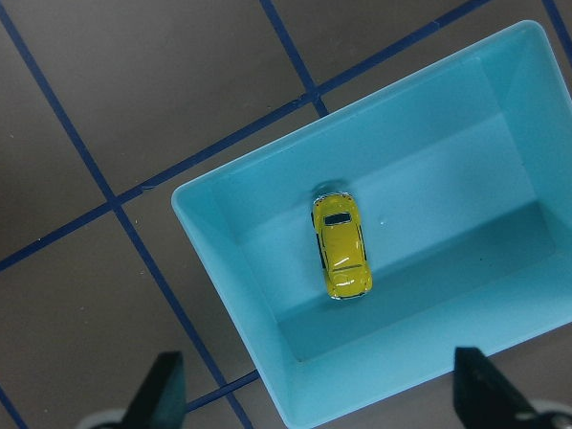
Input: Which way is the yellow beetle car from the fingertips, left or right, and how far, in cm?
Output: Probably 3.7 centimeters to the right.
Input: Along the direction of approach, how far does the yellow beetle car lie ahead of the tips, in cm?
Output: About 27.4 centimeters.
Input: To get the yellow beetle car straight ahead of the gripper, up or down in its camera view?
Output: Camera frame says up.
